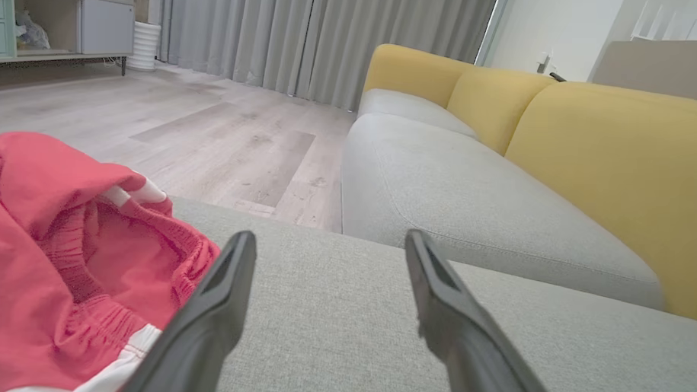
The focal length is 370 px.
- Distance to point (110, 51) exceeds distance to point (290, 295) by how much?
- 2.0 m.
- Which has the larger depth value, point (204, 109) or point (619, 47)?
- Point (204, 109).
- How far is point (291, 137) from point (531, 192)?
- 1.6 m.
